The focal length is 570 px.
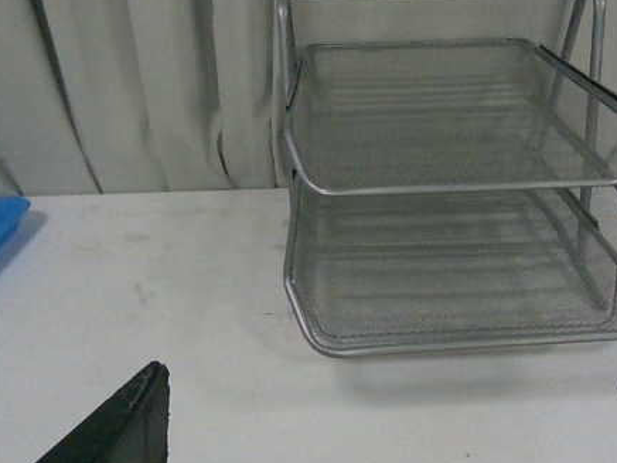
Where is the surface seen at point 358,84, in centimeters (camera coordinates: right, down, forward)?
(6.1, -17.8, 68.2)

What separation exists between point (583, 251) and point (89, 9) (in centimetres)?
56.6

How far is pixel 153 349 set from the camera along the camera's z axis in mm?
499

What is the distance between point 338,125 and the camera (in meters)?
0.711

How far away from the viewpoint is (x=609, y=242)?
45.1 centimetres

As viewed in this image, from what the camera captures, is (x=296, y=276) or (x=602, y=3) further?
(x=602, y=3)

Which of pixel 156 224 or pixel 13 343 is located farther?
pixel 156 224

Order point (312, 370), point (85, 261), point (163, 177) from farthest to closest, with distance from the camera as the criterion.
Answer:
point (163, 177) → point (85, 261) → point (312, 370)

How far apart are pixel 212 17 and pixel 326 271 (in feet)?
0.976

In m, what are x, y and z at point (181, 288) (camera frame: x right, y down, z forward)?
(-0.127, 0.057, 0.574)

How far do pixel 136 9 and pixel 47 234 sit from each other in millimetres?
280

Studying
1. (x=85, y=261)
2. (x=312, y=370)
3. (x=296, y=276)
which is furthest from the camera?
(x=85, y=261)

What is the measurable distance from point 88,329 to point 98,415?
0.479 metres

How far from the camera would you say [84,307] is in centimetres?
55.3

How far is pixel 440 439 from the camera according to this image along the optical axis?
1.316ft

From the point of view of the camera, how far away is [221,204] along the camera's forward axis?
717 mm

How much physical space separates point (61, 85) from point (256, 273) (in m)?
0.335

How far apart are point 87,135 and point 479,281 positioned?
495 millimetres

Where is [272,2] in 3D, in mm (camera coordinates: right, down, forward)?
(-39, -250, 617)

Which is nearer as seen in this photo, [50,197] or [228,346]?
[228,346]

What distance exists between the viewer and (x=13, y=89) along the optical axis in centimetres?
66.9

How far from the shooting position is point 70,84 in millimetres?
663

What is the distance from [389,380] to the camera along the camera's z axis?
0.453m
